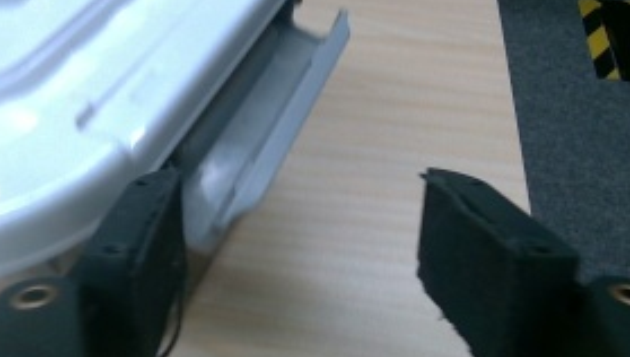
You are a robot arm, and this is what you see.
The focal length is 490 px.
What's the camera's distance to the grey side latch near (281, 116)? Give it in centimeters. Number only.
14.6
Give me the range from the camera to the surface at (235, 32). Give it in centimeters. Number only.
13.6
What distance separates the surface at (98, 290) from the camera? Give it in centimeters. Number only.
6.5
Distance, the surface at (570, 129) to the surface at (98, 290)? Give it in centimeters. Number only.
125.2
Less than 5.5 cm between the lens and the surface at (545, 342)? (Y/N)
N
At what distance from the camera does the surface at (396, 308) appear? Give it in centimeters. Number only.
21.7
